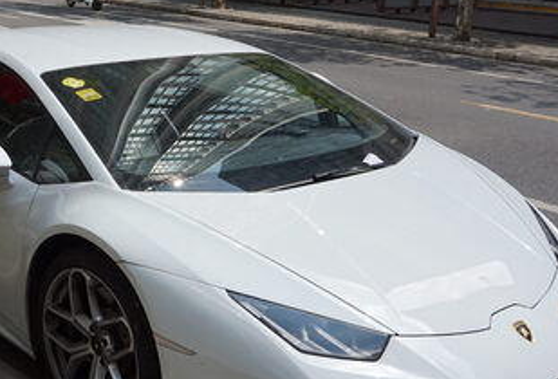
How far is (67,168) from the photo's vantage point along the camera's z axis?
343 centimetres

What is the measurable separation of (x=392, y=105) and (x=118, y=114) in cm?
750

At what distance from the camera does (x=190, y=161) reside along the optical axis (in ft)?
11.4

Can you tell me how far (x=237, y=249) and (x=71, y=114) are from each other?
1.03 meters

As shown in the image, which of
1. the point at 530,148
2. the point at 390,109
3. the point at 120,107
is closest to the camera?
the point at 120,107

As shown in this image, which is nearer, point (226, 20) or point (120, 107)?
point (120, 107)

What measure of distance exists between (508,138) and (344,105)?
5.29 m

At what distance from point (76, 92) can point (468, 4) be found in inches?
618

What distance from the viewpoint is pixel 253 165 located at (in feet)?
11.6

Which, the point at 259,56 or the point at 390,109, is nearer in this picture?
the point at 259,56

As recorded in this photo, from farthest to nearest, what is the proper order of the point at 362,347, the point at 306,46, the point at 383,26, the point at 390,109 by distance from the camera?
the point at 383,26
the point at 306,46
the point at 390,109
the point at 362,347

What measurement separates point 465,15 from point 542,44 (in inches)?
74.5

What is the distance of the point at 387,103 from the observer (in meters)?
10.9

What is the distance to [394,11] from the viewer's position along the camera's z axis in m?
24.6

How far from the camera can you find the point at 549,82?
14326 mm

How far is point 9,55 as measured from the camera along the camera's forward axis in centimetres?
394

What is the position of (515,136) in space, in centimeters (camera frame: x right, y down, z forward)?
(231, -52, 943)

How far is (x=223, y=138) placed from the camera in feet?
12.0

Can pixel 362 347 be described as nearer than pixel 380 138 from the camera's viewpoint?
Yes

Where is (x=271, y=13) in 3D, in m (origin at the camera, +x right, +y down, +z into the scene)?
(-0.20, -4.38, 23.18)

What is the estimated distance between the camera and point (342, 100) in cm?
445

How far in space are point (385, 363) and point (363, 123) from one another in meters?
1.75

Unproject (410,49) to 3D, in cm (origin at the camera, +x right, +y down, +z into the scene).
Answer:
(246, -264, 1791)
